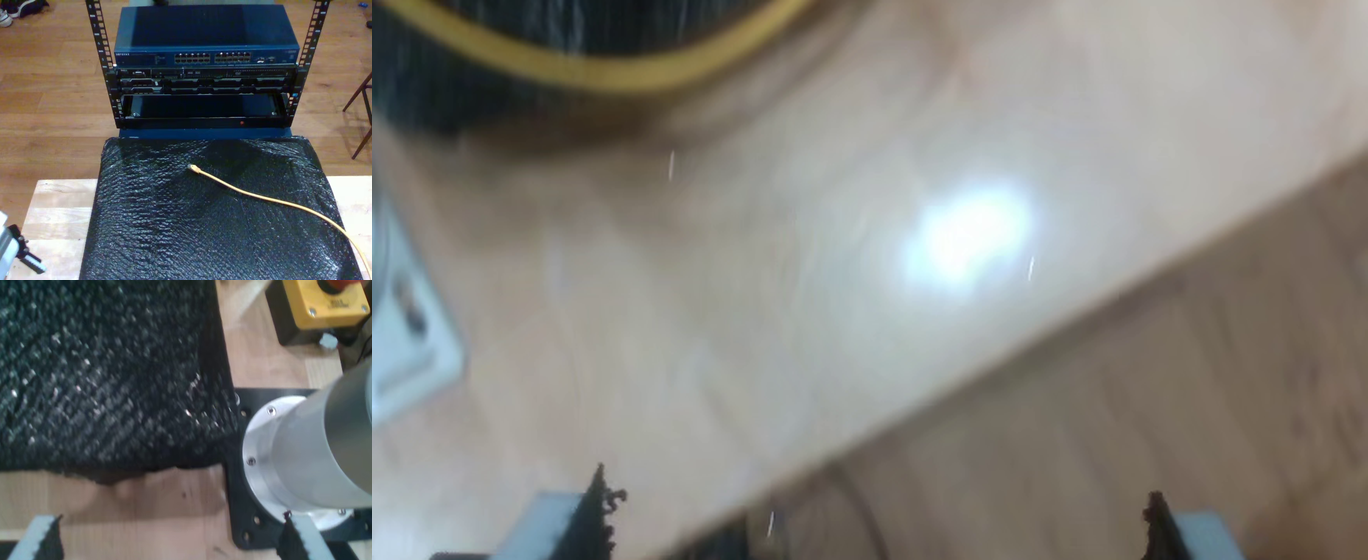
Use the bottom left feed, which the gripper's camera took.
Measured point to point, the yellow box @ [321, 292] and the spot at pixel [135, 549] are 27.7 cm apart.
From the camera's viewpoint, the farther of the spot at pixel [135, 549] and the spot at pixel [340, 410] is the spot at pixel [135, 549].
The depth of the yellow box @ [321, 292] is 34.8 cm.
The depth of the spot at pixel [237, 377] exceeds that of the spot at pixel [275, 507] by 5.3 cm.
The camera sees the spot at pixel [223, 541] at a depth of 33.9 cm.
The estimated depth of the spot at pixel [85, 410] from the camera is 23.7 cm.
